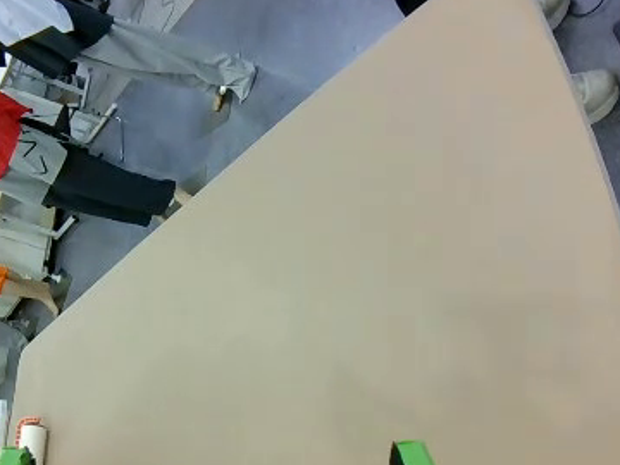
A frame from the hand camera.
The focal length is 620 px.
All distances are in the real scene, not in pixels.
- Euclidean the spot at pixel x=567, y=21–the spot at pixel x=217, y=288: 1.24 m.
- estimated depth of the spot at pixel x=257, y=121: 2.53 m.
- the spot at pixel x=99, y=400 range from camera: 0.80 m.
